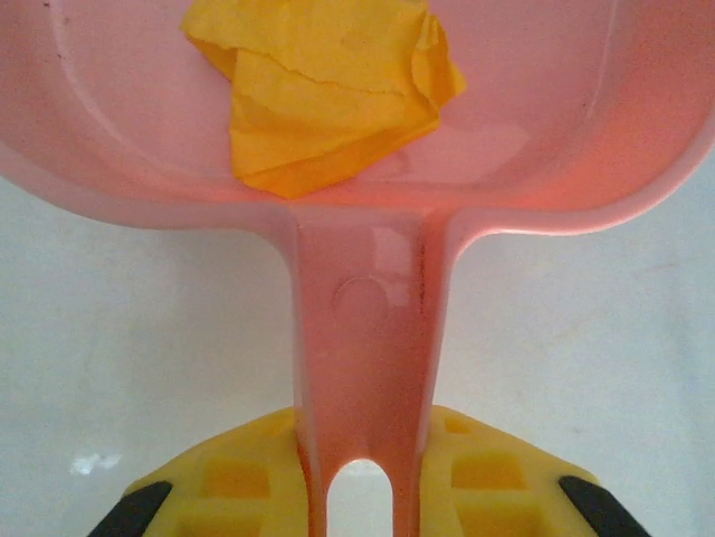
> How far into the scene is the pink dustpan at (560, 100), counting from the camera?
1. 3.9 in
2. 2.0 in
1
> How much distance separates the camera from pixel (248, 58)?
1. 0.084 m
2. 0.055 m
1
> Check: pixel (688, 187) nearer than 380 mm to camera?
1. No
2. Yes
2
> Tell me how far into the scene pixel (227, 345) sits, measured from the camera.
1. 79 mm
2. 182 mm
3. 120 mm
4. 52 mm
3
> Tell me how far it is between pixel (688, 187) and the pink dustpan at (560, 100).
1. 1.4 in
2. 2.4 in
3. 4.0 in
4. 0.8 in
3
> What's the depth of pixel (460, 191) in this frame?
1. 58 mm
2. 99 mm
2
